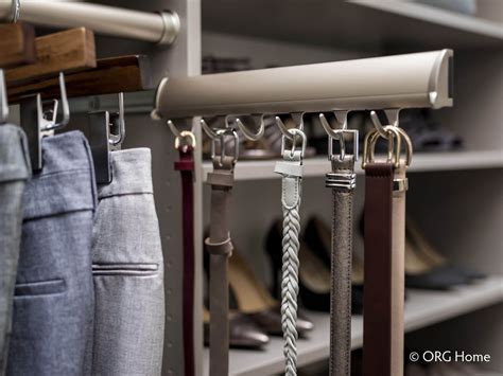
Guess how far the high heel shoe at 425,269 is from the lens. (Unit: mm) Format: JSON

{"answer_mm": 2138}

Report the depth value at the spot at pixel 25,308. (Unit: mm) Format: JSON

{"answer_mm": 918}

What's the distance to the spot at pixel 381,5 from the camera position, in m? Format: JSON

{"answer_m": 1.613}

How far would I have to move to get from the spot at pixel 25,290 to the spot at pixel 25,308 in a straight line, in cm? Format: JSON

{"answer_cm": 1.5}

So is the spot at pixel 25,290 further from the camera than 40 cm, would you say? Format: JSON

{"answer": true}

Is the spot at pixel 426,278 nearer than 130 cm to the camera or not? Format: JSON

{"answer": false}

